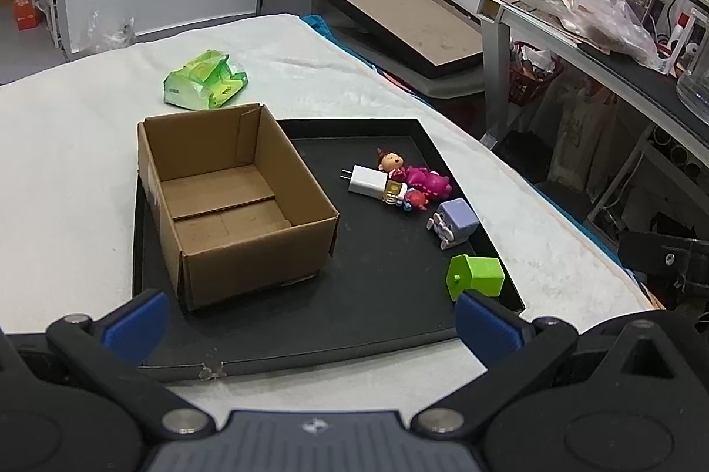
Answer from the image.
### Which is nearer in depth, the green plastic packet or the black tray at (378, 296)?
the black tray

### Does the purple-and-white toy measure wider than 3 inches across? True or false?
false

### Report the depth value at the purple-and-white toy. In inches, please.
19.7 inches

